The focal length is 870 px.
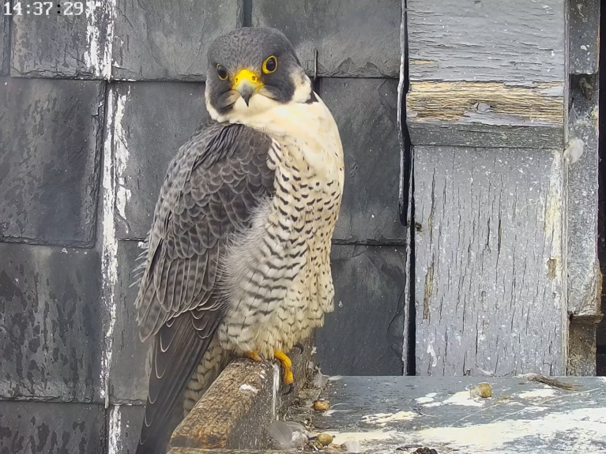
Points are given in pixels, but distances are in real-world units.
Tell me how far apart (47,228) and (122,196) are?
302 mm

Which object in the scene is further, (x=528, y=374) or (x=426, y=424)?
(x=528, y=374)

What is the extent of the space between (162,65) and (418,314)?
128cm

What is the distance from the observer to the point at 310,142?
2.43m

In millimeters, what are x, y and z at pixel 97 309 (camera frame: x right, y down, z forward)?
(-762, 308, 3216)

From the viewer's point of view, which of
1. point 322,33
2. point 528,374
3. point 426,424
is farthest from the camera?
point 322,33

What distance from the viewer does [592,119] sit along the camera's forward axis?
277cm

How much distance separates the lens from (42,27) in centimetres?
312

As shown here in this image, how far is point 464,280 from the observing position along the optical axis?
2.71 metres

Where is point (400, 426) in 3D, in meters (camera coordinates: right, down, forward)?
(0.23, 0.47, 2.08)

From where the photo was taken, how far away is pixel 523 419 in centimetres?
210

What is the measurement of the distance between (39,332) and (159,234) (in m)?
0.94

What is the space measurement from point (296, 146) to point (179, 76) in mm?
885

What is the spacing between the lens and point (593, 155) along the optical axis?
277 cm

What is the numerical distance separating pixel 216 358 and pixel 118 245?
83cm

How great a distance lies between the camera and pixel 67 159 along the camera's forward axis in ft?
10.4

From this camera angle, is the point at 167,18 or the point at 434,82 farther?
the point at 167,18

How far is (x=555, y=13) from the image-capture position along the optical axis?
260cm

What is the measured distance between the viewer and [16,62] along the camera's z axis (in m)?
3.14

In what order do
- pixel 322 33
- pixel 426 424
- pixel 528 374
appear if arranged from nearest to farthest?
pixel 426 424 < pixel 528 374 < pixel 322 33

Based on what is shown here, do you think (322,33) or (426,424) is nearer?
(426,424)

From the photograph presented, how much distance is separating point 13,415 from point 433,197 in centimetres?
183

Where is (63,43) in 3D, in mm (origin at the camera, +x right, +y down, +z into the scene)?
(-865, -665, 3128)
